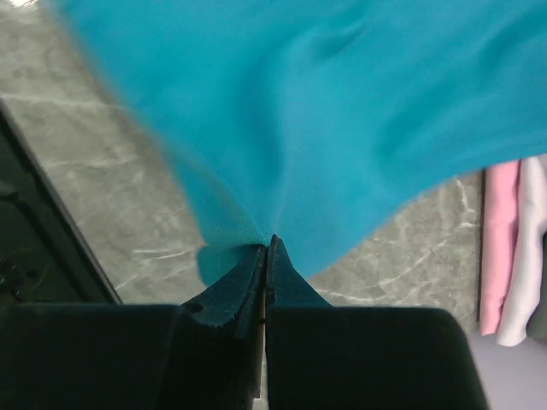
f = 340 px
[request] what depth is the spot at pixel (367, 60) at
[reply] About 236 mm.
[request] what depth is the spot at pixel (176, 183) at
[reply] About 231 mm.
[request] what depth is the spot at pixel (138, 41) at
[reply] About 192 mm.
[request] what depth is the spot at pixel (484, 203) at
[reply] About 343 mm.
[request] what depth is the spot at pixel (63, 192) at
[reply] About 209 mm.
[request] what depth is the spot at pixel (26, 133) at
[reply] About 191 mm.
